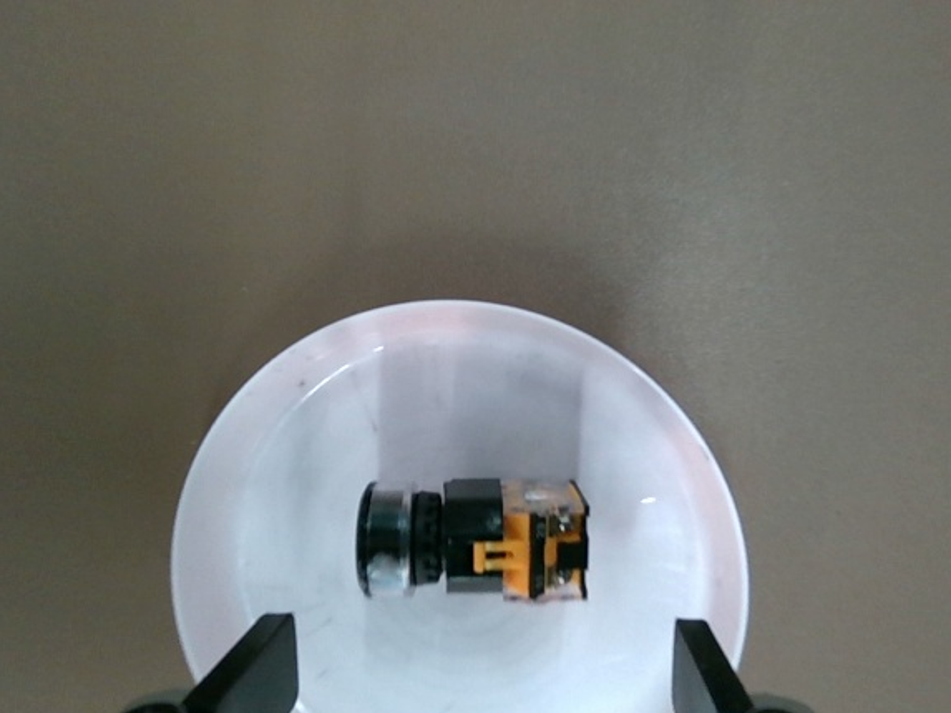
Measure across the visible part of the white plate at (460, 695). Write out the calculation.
True span ≈ 18.5 cm
Edges: (173, 548), (742, 548)
Span in the image = 742 - 173 = 569 px
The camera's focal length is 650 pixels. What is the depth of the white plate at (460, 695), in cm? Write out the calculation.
Depth = focal length * true span / span in the image = 650 * 18.5 / 569 = 21.1 cm
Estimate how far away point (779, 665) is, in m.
0.221
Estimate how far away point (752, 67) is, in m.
0.201
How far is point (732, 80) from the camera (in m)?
0.202
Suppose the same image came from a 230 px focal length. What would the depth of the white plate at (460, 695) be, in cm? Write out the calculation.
Depth = focal length * true span / span in the image = 230 * 18.5 / 569 = 7.5 cm
